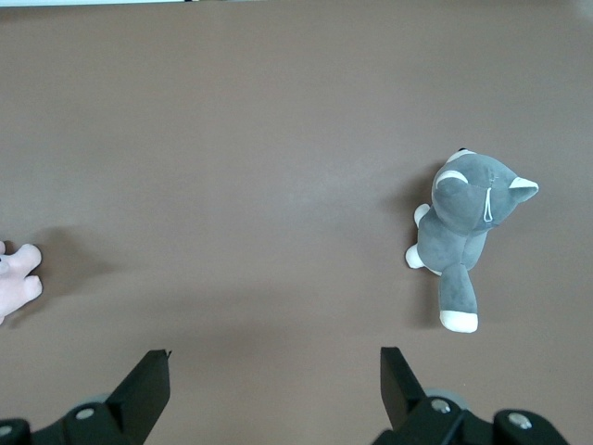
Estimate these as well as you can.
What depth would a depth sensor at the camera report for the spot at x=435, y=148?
63.3 cm

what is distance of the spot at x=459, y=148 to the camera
63.4 cm

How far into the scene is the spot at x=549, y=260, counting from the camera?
63.6 cm

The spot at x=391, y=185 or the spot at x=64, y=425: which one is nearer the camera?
the spot at x=64, y=425

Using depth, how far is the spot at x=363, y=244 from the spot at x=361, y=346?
17.8 cm

